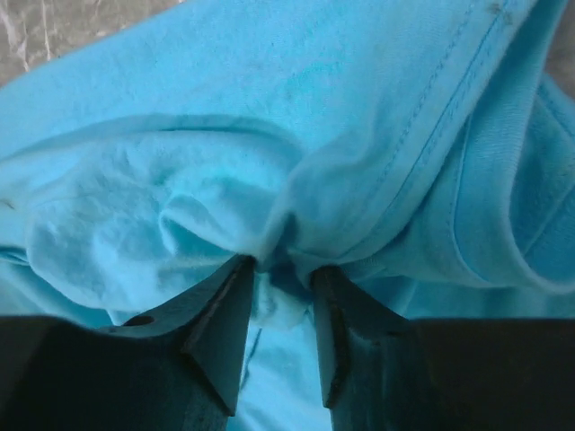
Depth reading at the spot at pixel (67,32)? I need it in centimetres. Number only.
15.9
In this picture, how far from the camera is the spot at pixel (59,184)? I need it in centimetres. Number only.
16.5
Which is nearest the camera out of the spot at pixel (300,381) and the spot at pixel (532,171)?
spot at pixel (532,171)
